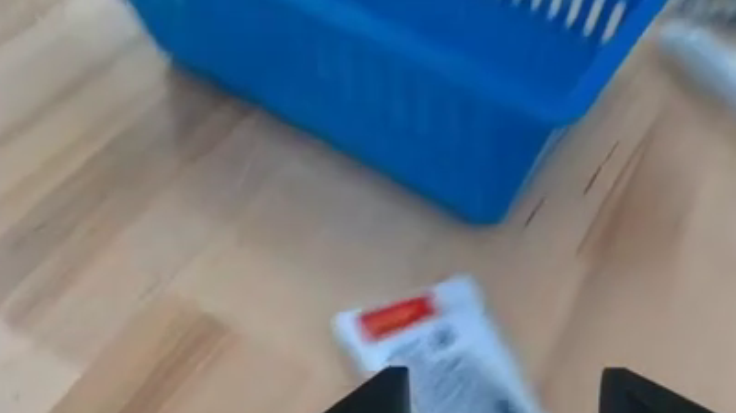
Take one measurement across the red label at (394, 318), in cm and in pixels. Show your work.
Real size ~ 1.8 cm
Edges: (364, 328), (432, 306)
Size in pixels = sqrt((432 - 364)**2 + (328 - 306)**2) = 71 px
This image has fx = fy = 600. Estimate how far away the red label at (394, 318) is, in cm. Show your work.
Depth = focal length * real size / size in pixels = 600 * 1.8 / 71 = 15.2 cm
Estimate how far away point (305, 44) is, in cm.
13.6
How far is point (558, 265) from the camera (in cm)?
16.5
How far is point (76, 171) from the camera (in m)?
0.17
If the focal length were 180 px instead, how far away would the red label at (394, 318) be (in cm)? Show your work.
Depth = focal length * real size / size in pixels = 180 * 1.8 / 71 = 4.6 cm
